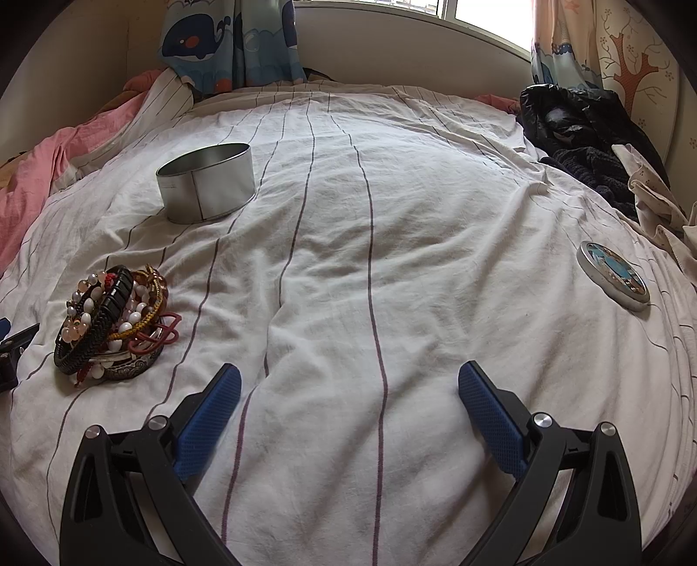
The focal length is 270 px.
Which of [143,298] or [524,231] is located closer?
[143,298]

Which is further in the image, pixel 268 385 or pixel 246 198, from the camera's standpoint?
pixel 246 198

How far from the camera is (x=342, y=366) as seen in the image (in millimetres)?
112

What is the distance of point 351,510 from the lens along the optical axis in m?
0.070

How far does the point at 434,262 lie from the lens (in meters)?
0.172

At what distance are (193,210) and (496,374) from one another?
248mm

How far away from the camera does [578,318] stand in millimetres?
124

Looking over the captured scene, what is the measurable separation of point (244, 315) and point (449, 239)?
15.2 centimetres

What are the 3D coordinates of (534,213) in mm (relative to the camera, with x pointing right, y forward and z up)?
(201, 233, 86)

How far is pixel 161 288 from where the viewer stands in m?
0.138

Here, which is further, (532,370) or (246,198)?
(246,198)

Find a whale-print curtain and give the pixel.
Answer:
[227, 39]

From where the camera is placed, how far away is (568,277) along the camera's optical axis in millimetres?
156

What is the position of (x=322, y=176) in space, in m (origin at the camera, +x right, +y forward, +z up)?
(-0.026, 0.235, 0.109)

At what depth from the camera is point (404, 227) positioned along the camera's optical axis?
0.626ft

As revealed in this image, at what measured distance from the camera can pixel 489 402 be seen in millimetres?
80

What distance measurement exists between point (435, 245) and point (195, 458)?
0.611 ft

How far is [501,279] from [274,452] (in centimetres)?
16.2
